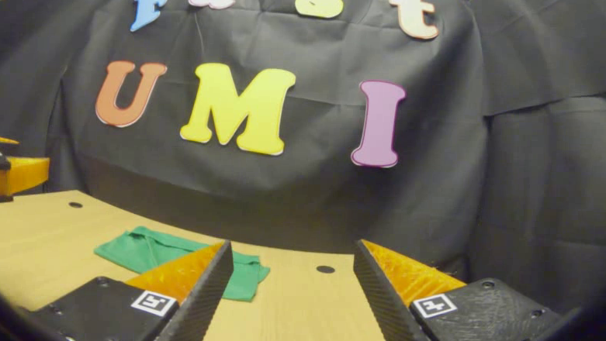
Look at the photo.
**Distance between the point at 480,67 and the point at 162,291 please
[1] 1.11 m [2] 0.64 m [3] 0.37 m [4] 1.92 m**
1

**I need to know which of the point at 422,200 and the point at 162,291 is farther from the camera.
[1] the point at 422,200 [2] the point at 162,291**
1

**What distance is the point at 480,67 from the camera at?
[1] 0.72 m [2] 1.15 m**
1

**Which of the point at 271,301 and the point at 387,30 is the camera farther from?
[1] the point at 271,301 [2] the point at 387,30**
2

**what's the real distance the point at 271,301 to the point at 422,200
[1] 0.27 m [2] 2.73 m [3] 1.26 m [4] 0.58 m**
4

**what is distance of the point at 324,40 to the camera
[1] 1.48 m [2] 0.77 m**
2

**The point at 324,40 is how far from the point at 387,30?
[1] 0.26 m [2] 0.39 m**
1

